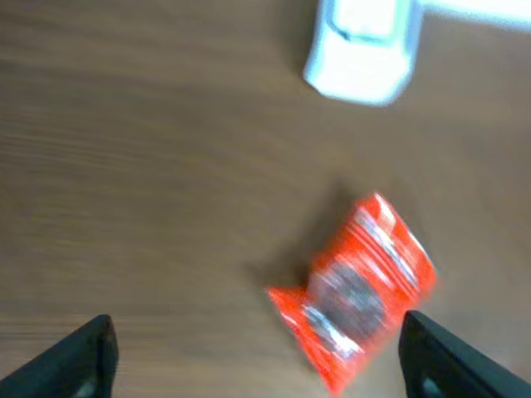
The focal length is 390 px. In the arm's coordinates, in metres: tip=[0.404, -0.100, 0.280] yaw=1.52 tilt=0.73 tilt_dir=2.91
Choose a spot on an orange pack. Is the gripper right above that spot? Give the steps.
Orange pack: at (372, 279)
Going straight down, the gripper lands at: (213, 307)
Offset right in the picture ≈ 0.148 m
Offset up in the picture ≈ 0.027 m
Picture right, in the arm's axes = (cos(yaw), sin(yaw)) = (cos(1.52), sin(1.52)) = (0.051, 0.999)
Picture up, in the arm's axes = (-sin(yaw), cos(yaw)) = (-0.999, 0.051)
Move = offset right * picture right + offset up * picture up = 0.148 * (0.051, 0.999) + 0.027 * (-0.999, 0.051) = (-0.019, 0.149) m
New position = tip + move = (0.404, -0.100) + (-0.019, 0.149) = (0.385, 0.049) m
Length of the move = sqrt((-0.019)^2 + 0.149^2) = 0.150 m
Lined up (within 0.02 m)? 0.150 >= 0.02, so no
